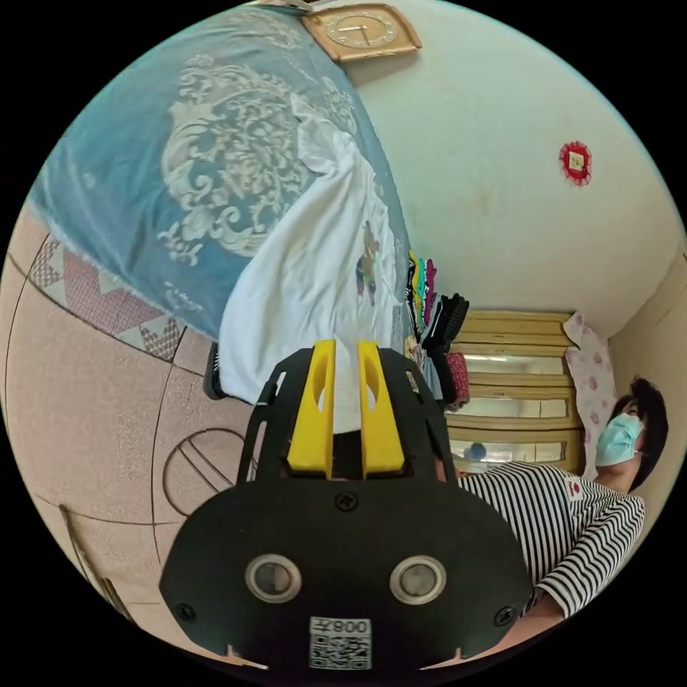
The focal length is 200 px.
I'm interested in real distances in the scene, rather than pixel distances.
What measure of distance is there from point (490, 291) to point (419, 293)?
1129 millimetres

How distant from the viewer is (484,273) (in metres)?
1.455

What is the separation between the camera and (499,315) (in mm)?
1798

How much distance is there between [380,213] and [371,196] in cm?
10.4

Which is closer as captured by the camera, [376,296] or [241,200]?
[241,200]

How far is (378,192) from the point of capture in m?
0.684

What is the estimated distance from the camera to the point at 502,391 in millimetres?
1553

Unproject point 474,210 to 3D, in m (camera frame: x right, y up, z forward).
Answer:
(0.818, 0.895, 0.947)

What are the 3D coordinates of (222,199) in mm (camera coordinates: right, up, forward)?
(-143, 173, 165)

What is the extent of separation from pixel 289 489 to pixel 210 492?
3.415 feet

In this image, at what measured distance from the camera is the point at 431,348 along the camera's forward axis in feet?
5.096

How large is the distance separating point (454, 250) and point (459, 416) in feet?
4.754

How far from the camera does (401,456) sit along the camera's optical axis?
63 millimetres

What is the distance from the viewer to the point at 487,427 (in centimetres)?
150.4

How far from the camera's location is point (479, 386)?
5.480 feet

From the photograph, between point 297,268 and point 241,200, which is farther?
point 297,268

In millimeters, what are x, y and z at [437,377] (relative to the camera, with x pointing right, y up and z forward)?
(709, -217, 1469)

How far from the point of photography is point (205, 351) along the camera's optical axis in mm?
671

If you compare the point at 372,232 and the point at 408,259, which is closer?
the point at 372,232

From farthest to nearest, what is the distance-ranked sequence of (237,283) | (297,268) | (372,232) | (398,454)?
1. (372,232)
2. (297,268)
3. (237,283)
4. (398,454)

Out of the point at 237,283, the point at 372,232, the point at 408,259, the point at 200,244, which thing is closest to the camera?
the point at 200,244

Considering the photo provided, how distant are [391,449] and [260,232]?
0.277 m

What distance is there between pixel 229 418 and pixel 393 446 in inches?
36.75
